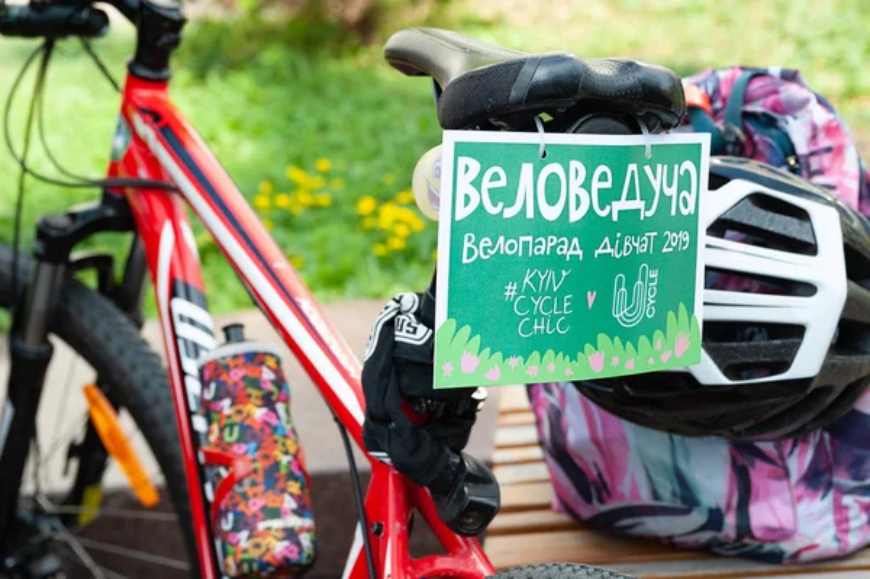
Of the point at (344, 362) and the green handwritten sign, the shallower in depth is the green handwritten sign.
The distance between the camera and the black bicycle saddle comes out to 134 centimetres.
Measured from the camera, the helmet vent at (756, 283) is 169 centimetres away.
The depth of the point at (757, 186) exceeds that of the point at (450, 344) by 29 centimetres.
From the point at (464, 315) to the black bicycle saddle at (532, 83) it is 18 centimetres.
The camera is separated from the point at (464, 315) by 135 centimetres.
